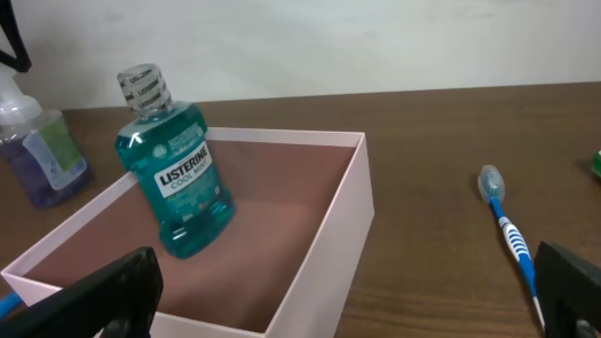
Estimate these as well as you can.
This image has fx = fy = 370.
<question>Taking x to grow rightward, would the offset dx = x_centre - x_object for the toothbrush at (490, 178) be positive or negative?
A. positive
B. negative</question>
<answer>B</answer>
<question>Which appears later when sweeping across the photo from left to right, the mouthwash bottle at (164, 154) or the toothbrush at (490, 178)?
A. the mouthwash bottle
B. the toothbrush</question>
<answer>B</answer>
